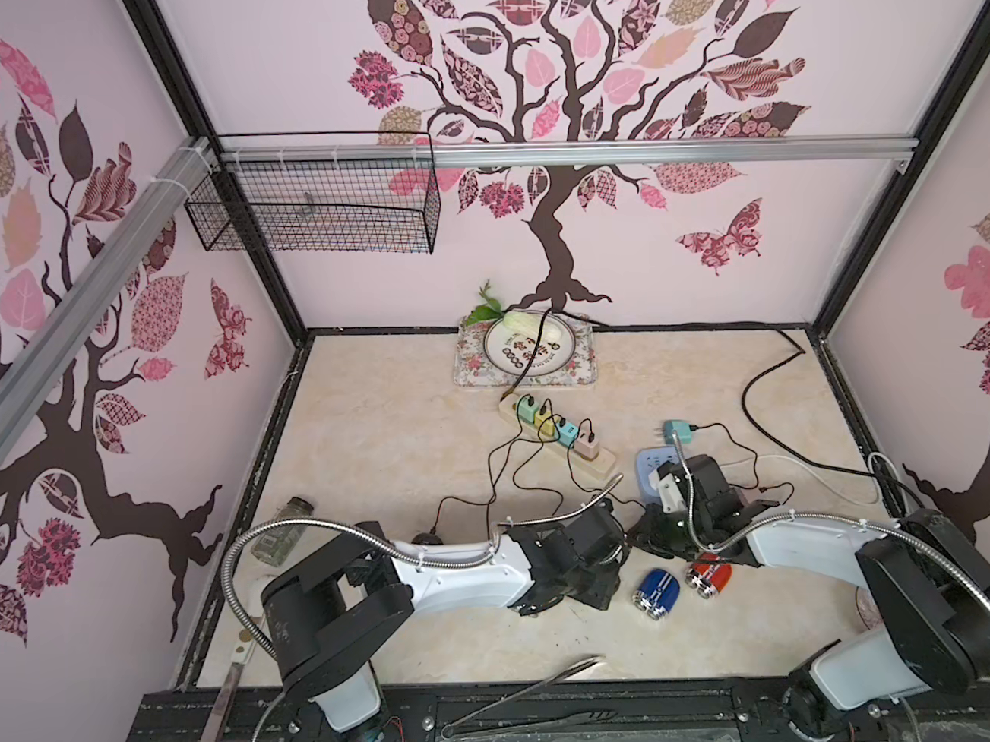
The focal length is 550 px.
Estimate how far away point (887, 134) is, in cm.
95.1
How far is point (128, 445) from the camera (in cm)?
75.3
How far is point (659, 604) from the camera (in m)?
0.83
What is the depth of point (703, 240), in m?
1.13
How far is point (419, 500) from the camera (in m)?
0.97
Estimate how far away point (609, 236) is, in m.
1.12
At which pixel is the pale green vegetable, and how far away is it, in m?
(518, 320), 1.187 m
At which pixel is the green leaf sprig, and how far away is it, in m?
(491, 310), 1.206 m
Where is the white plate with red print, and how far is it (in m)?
(510, 350), 1.182 m
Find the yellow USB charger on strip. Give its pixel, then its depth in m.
(545, 428), 0.992 m
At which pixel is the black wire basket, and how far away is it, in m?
(310, 191), 0.955 m
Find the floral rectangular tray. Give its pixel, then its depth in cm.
(472, 366), 115.9 cm
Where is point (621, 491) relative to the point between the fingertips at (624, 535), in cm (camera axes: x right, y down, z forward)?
0.4, -5.8, 7.0
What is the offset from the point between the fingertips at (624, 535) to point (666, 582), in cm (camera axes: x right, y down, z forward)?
5.4, 5.4, -6.7
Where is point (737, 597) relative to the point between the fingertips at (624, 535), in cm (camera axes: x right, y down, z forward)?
16.8, 8.3, -5.1
